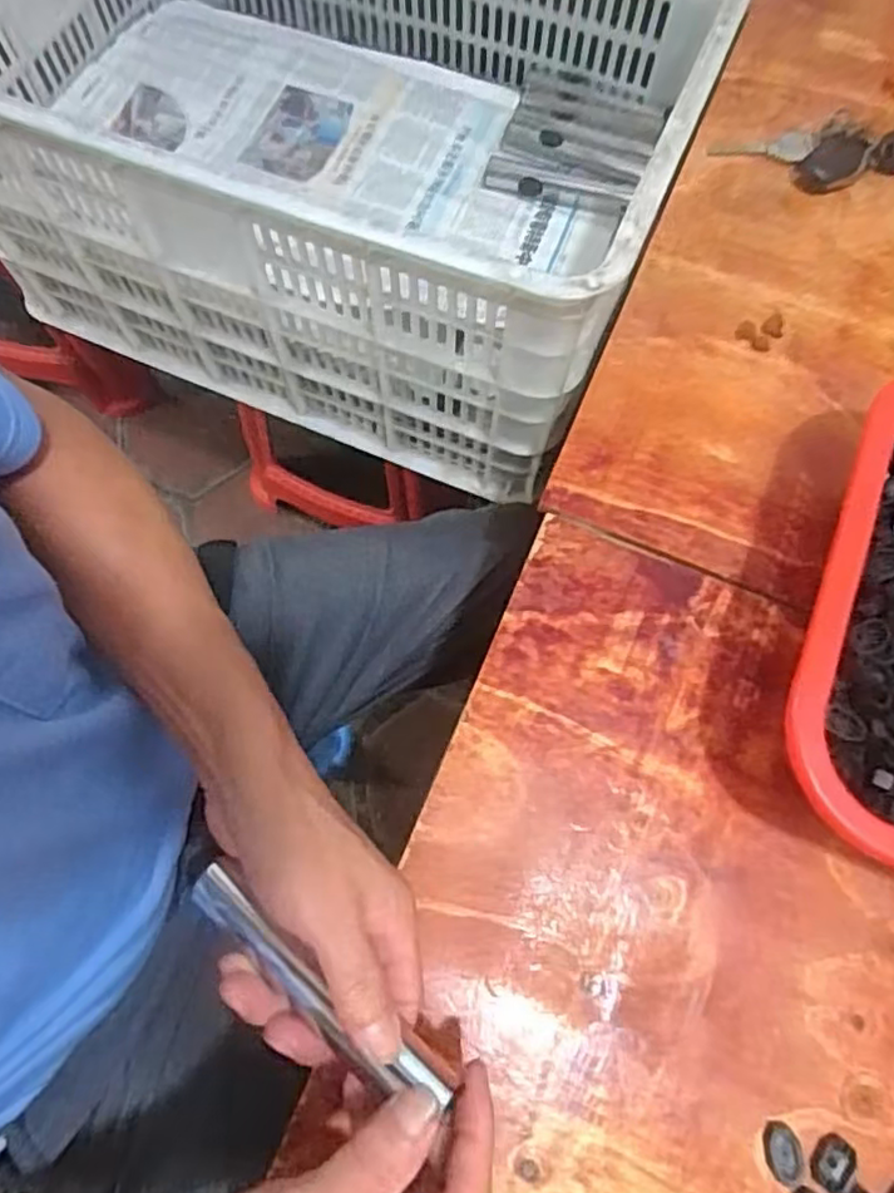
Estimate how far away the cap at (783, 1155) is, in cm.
34.0
